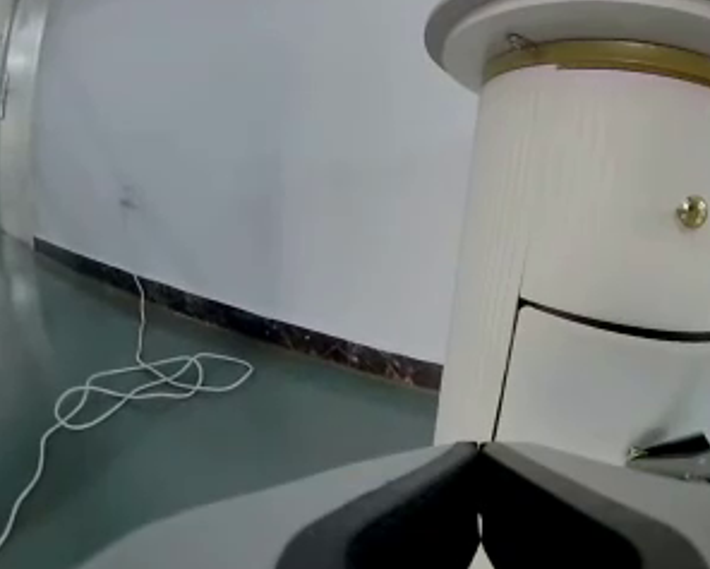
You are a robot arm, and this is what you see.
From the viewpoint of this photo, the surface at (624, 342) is 251 mm away.
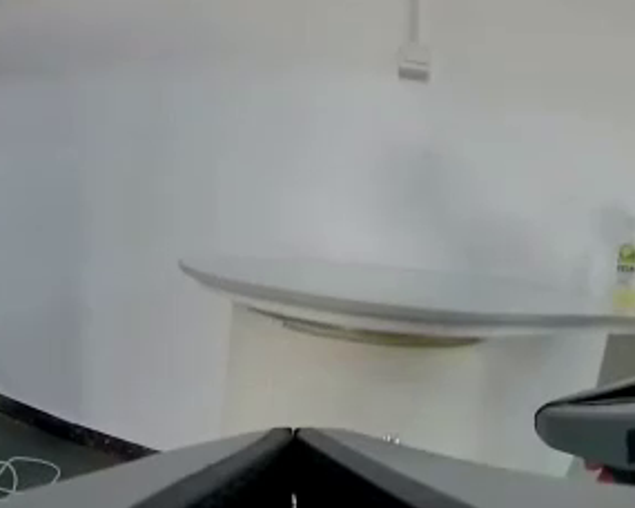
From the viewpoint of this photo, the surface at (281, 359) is 359 mm away.
